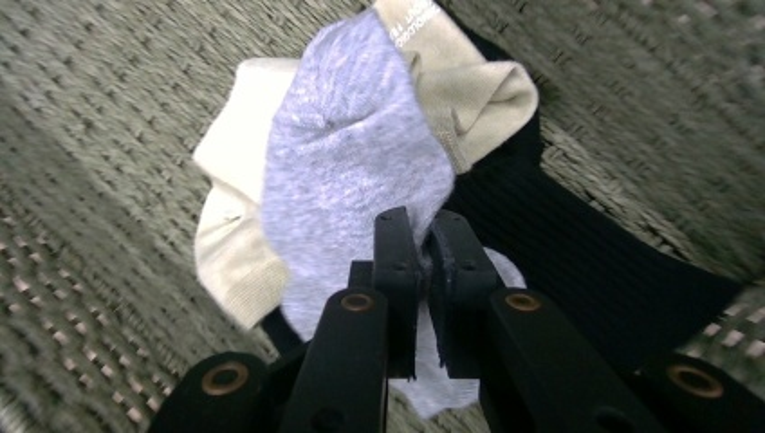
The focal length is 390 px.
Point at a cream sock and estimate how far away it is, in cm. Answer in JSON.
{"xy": [230, 244], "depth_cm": 15.7}
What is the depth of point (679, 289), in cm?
12.9
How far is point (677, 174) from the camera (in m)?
0.149
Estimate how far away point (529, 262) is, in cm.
13.2
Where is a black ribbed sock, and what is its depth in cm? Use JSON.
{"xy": [585, 271], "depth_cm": 13.2}
